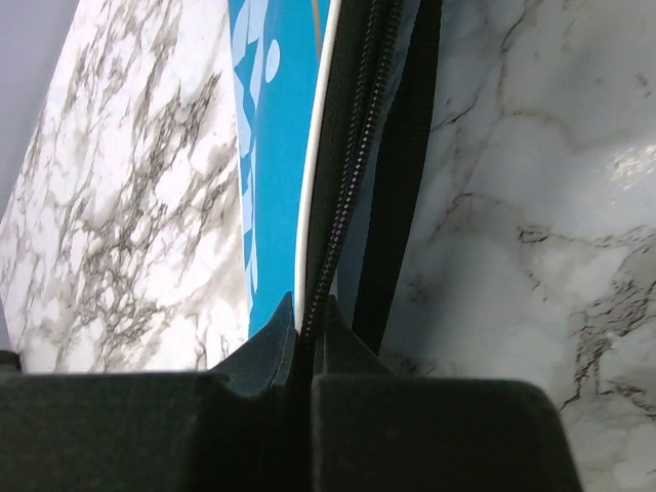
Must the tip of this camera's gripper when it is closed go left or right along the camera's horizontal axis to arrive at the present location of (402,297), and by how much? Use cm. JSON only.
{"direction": "right", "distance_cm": 4.4}

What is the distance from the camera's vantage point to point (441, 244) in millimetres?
202

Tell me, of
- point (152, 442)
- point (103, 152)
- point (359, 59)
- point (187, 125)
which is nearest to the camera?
point (152, 442)

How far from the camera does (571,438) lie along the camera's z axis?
0.539ft

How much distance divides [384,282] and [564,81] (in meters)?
0.12

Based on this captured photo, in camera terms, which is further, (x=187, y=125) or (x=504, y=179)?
(x=187, y=125)

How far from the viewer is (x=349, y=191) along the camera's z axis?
0.329 ft

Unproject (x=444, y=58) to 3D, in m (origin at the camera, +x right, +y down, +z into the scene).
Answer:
(0.058, -0.098, 0.204)

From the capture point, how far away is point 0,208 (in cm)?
65.4

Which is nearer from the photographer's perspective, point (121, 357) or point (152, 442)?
point (152, 442)

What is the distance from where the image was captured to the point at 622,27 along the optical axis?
0.16 m

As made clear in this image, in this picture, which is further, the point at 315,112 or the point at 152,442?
the point at 315,112

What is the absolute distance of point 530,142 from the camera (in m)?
0.18

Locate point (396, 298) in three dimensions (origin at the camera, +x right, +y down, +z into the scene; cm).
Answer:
(3.5, 2.6, 21.6)

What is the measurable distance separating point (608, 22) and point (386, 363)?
0.18m

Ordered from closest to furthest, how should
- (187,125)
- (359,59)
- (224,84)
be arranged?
(359,59) → (224,84) → (187,125)

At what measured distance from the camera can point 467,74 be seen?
19.7 centimetres

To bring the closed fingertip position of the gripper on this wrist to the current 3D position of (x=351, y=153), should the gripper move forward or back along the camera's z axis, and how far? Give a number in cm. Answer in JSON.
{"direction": "back", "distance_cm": 5.0}

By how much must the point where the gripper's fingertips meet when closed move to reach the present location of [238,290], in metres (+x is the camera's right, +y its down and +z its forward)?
(-0.061, 0.010, 0.145)

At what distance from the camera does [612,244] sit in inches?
6.25

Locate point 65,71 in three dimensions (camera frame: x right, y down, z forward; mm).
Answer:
(-348, -235, 519)

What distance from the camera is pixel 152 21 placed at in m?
0.39

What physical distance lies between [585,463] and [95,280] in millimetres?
459

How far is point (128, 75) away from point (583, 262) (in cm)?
44.1

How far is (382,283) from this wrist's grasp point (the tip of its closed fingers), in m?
0.07

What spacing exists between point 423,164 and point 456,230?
3.9 centimetres
